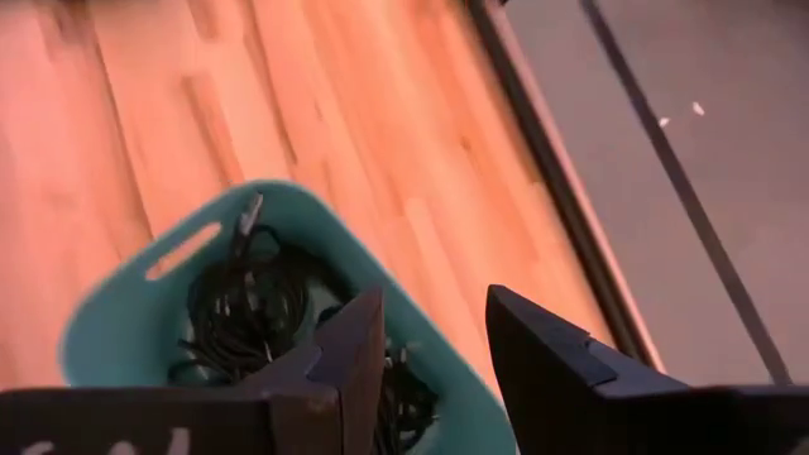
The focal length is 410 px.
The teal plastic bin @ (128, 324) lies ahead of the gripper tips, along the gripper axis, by 15.7 cm.
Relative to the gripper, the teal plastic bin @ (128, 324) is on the left.
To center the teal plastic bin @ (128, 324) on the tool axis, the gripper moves 21.1 cm left and 11.3 cm down.
